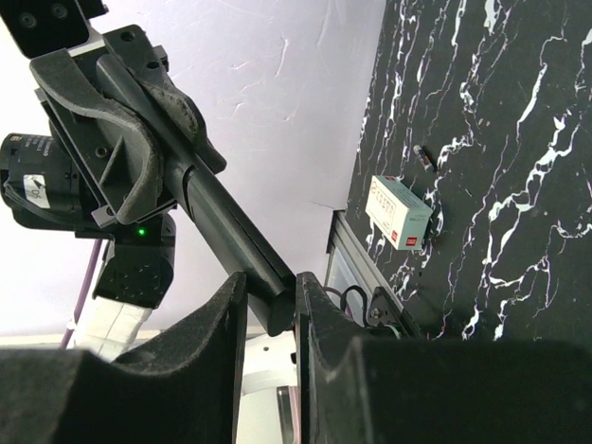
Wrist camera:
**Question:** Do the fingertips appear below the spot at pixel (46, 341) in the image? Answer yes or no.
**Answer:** No.

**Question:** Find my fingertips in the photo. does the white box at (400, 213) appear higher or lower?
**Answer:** Higher.

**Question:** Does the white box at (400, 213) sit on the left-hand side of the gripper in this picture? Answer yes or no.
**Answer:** No.

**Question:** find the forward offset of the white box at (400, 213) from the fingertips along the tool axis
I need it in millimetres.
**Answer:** 249 millimetres.

